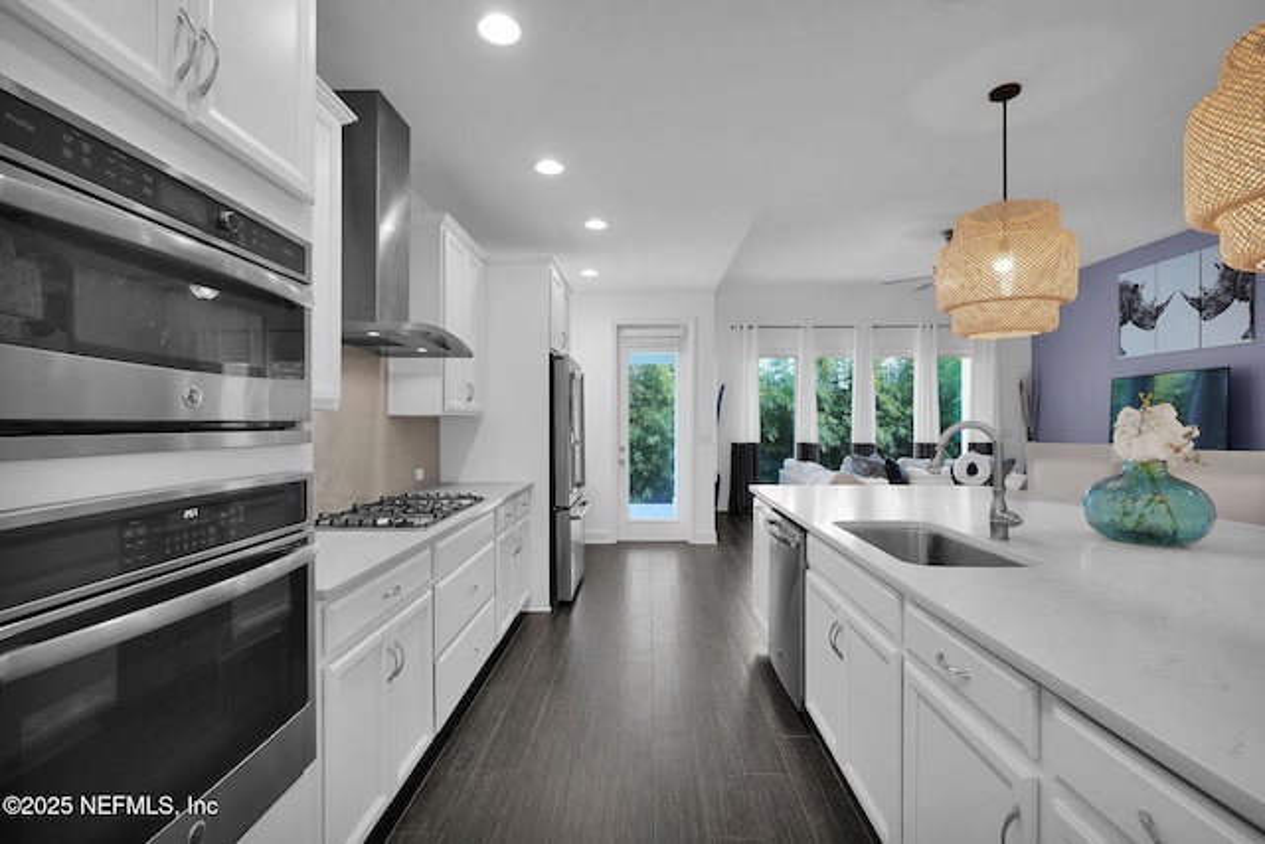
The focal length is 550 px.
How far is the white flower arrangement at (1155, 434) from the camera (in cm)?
153.3
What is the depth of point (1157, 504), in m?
1.569
